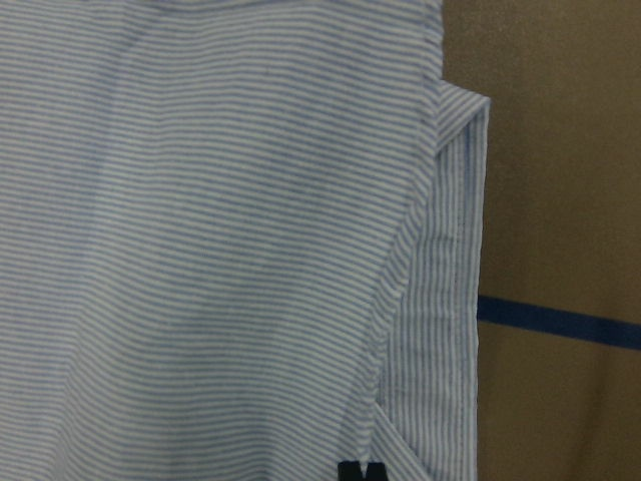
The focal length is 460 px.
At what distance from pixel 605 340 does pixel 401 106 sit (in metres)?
0.117

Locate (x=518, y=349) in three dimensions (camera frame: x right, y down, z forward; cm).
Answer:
(7.5, 4.2, 17.6)

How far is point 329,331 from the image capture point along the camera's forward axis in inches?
6.46

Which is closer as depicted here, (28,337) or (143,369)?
(143,369)

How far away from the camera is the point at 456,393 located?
0.176m

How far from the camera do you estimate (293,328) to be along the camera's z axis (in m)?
0.165

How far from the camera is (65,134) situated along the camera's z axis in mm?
173

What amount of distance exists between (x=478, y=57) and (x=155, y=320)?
14.9 cm

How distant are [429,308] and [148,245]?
104mm

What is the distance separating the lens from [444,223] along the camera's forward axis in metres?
0.173

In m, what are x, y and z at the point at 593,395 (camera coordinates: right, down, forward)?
(0.104, 0.060, 0.176)

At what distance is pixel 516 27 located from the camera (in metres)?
0.172

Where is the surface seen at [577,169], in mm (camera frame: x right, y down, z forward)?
(96, -26, 173)

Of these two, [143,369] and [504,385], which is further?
[504,385]

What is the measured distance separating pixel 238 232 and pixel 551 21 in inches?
5.45

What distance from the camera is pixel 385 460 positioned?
0.172m

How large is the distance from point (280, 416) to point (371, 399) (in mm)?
33

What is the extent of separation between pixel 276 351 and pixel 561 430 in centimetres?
11.4

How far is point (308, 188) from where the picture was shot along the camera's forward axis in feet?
0.516

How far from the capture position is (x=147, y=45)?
173 mm

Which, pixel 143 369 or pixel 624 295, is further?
pixel 624 295
